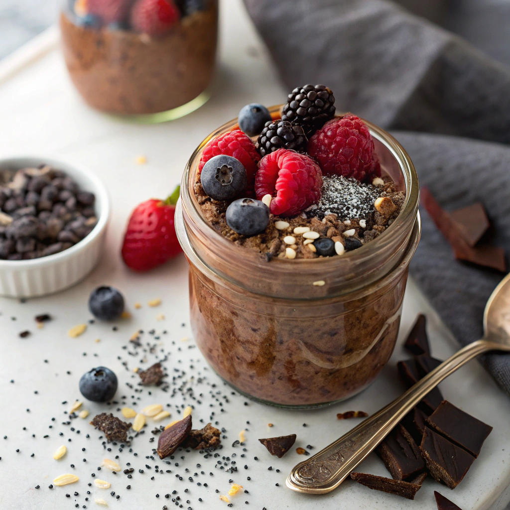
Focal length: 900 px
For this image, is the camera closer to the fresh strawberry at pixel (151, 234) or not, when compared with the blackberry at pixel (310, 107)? no
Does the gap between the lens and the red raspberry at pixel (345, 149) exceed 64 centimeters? no
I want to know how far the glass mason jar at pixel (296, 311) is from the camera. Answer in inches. Maybe 10.9 inches.
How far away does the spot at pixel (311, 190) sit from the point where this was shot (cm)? 28.2 centimeters.
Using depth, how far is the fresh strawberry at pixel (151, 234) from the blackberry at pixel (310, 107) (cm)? Close to 9.8 centimeters.
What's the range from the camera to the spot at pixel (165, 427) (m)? I'd say 0.316 meters.
